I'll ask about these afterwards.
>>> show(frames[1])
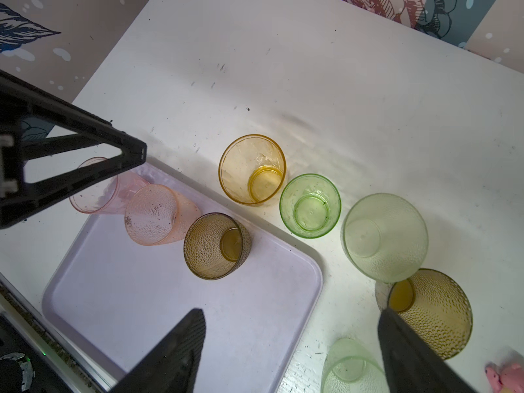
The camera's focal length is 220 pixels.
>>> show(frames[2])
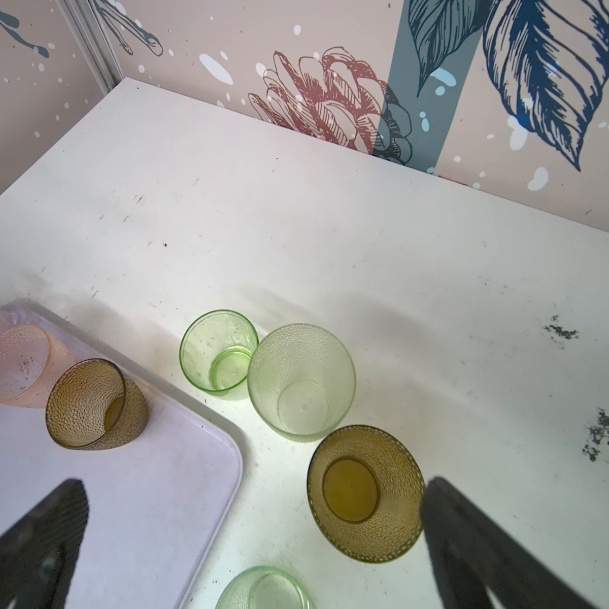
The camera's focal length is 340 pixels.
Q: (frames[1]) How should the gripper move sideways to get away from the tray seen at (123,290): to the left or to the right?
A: right
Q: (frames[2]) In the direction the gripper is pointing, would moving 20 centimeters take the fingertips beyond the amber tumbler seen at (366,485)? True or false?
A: true
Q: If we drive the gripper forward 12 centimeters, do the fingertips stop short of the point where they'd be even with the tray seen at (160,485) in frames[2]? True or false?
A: true
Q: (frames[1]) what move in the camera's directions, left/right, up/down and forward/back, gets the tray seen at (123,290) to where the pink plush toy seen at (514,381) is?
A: right 52 centimeters, then down 6 centimeters, then back 9 centimeters
